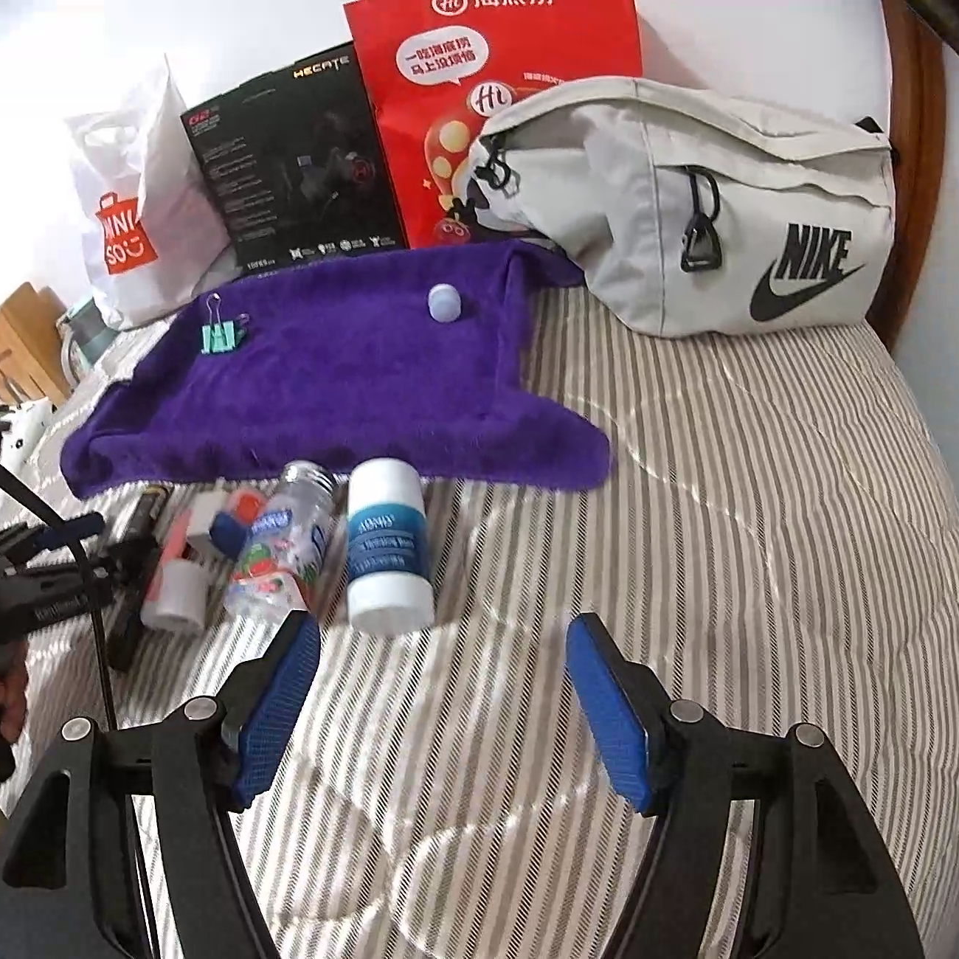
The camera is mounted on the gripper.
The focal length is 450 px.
### Hey, how wide's the small white bottle?
a: 6.5 centimetres
b: 12.6 centimetres
c: 3.3 centimetres
c

### Length of the small white bottle (longest side)?
a: 15.2 centimetres
b: 28.9 centimetres
c: 4.2 centimetres
d: 8.0 centimetres
d

### Work out how far the purple towel is from the camera's viewpoint.
a: 30.2 centimetres
b: 16.9 centimetres
a

### What is the Euclidean distance between the purple towel @ [342, 374] and the small white bottle @ [391, 594]?
a: 4.2 centimetres
b: 8.9 centimetres
c: 18.7 centimetres
c

### Find the depth of the small white bottle.
a: 12.1 centimetres
b: 17.2 centimetres
b

